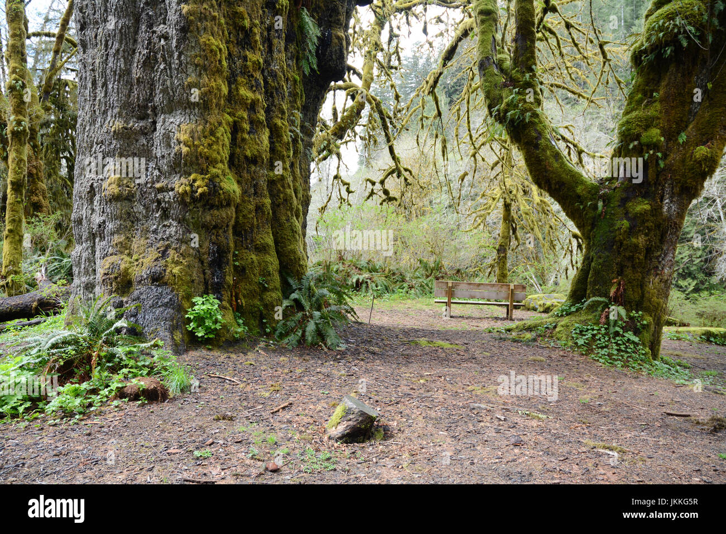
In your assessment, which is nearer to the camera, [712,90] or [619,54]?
[712,90]

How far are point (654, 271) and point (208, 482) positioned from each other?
6974 mm

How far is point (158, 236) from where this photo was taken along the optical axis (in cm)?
469

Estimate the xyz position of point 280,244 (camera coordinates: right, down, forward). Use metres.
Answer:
(-1.23, -0.33, 6.07)

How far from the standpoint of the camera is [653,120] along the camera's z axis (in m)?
6.54

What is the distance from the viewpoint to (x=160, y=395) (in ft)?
11.7

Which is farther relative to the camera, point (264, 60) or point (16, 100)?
point (16, 100)

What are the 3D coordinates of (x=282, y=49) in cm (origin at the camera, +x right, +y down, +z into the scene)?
(-121, -328, 616)

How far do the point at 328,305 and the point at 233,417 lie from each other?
3.15 meters

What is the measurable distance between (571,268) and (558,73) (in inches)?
400

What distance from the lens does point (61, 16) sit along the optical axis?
1095 cm

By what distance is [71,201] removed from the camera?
13109 mm

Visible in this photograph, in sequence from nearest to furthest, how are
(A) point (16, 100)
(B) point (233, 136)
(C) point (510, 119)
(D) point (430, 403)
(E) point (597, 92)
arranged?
1. (D) point (430, 403)
2. (B) point (233, 136)
3. (C) point (510, 119)
4. (A) point (16, 100)
5. (E) point (597, 92)

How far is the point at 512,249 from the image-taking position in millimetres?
13555

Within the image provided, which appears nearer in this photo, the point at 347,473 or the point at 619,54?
the point at 347,473

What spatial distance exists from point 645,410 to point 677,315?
10894 mm

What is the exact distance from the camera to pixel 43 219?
1118cm

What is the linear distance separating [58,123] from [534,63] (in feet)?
43.5

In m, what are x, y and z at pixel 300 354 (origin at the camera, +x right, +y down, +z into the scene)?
(-0.81, 1.14, 5.26)

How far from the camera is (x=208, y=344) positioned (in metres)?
4.75

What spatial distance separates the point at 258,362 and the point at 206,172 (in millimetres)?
2311

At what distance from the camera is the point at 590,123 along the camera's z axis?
20.9 meters

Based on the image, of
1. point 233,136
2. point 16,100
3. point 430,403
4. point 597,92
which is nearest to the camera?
point 430,403
